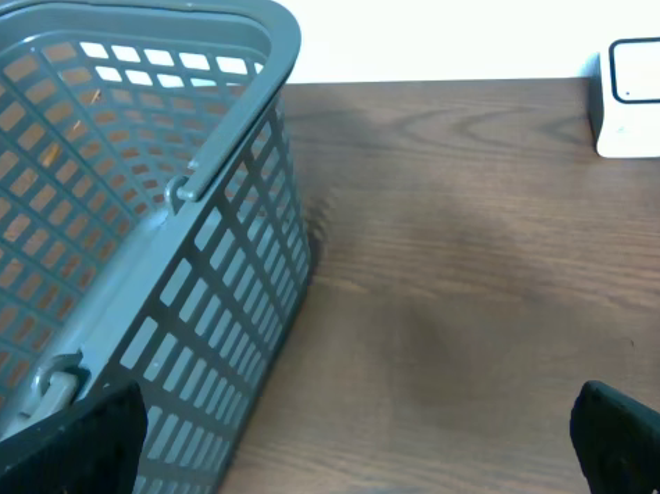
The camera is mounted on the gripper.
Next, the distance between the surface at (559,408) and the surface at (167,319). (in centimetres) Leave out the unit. 34
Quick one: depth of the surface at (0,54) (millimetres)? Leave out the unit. 386
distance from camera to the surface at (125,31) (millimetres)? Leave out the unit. 368
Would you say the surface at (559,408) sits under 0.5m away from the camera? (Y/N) Y.
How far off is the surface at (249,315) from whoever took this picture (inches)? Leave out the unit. 14
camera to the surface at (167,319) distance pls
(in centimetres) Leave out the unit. 25
